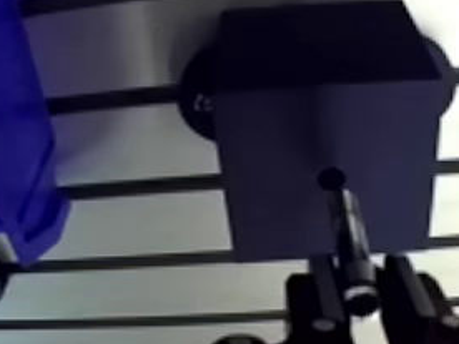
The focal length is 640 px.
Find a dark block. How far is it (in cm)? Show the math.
Position in the image: (333, 95)
Edge pixels: (217, 137), (438, 121)
Apparent span = sqrt((438 - 217)^2 + (137 - 121)^2) = 222 px
True span ≈ 7.3 cm
Distance = focal length * true span / apparent span = 640 * 7.3 / 222 = 21.0 cm
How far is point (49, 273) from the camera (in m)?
0.351
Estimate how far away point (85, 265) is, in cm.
35.0
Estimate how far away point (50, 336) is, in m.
0.388
